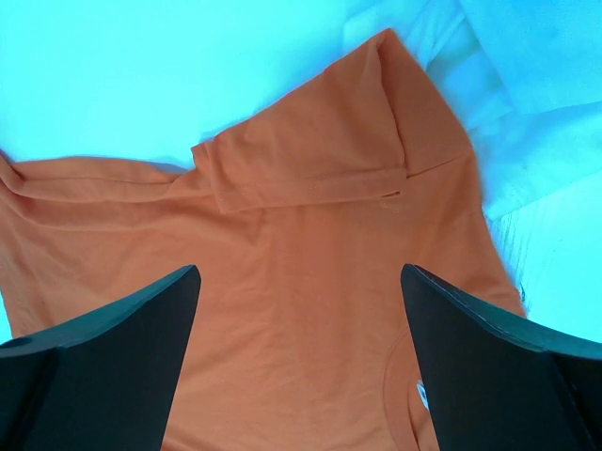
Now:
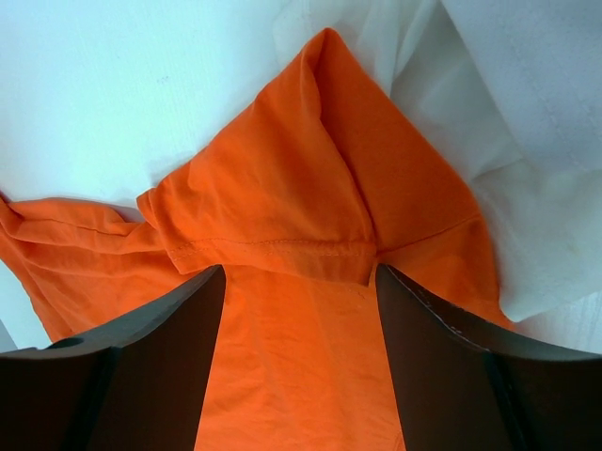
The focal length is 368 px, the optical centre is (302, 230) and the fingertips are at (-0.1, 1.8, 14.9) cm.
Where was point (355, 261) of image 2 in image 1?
[391, 180]
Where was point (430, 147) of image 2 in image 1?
[447, 108]
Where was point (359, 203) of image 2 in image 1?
[398, 142]
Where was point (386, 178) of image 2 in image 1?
[418, 126]
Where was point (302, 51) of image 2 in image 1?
[369, 40]
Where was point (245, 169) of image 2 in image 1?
[307, 121]
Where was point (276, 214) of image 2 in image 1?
[328, 155]
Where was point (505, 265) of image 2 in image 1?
[486, 183]
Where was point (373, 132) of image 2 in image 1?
[414, 95]
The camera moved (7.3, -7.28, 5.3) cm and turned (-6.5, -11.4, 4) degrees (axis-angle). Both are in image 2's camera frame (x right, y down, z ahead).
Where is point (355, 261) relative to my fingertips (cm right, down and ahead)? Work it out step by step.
Same point in image 1: (391, 180)
Lens distortion: small
With the camera's turn undone = (391, 180) rotated by (6.5, 11.4, -4) degrees = (471, 122)
Shift in y = 122 - 261 = -139 px
Pixels from centre = 122 - 230 = -108 px
Depth = (focal length * move down - pixels from centre * move ahead) / shift = (368 * (-7.28) - (-108) * 5.3) / (-139) = (-2679.04 - (-572.4)) / (-139) = -2106.64 / (-139) = 15.2 cm
Right of the camera = (x - centre x) * depth / focal length = (355 - 302) * 15.2 / 368 = 2.2 cm
Down from the camera = (y - centre y) * depth / focal length = (261 - 230) * 15.2 / 368 = 1.3 cm
From the fingertips = (right, down, depth) - fingertips = (2.2, 1.3, 15.2) - (-0.1, 1.8, 14.9) = (2.3, -0.5, 0.3) cm
If I closed now, would that point be between the fingertips? maybe
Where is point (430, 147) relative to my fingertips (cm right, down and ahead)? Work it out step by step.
Same point in image 1: (447, 108)
Lens distortion: small
With the camera's turn undone = (447, 108) rotated by (6.5, 11.4, -4) degrees = (538, 29)
Shift in y = 29 - 147 = -118 px
Pixels from centre = 29 - 230 = -201 px
Depth = (focal length * move down - pixels from centre * move ahead) / shift = (368 * (-7.28) - (-201) * 5.3) / (-118) = (-2679.04 - (-1065.3)) / (-118) = -1613.74 / (-118) = 13.7 cm
Right of the camera = (x - centre x) * depth / focal length = (430 - 302) * 13.7 / 368 = 4.8 cm
Down from the camera = (y - centre y) * depth / focal length = (147 - 230) * 13.7 / 368 = -3.1 cm
From the fingertips = (right, down, depth) - fingertips = (4.8, -3.1, 13.7) - (-0.1, 1.8, 14.9) = (4.9, -4.9, -1.2) cm
If I closed now, would that point be between the fingertips? no
